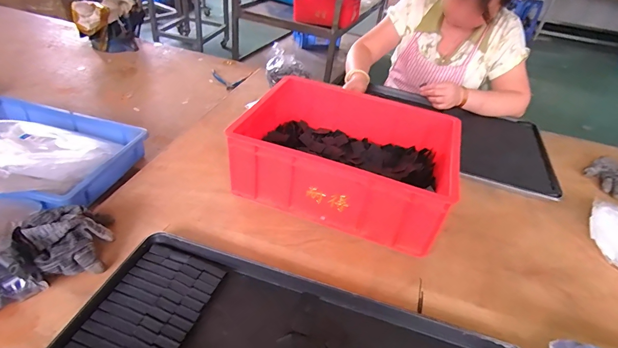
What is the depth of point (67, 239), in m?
0.498
